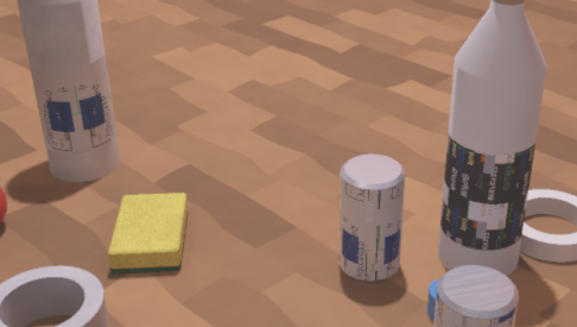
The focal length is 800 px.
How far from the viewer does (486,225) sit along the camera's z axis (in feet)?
2.65

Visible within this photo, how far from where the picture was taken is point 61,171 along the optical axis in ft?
3.39

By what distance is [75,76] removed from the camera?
96.4 cm

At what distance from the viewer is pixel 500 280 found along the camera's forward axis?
0.66 m

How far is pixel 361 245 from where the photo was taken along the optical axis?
822 millimetres

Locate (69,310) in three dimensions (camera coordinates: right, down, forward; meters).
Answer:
(-0.216, 0.145, 0.816)

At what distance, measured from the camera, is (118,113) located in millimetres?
1195

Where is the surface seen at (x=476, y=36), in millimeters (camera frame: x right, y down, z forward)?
(176, -119, 742)

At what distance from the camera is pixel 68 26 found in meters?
0.93

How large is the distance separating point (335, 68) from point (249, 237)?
18.90 inches

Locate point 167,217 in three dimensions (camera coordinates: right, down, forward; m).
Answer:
(-0.134, 0.060, 0.911)

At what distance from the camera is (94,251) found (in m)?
0.91

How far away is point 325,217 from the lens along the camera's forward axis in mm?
954

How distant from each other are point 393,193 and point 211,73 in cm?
59.3
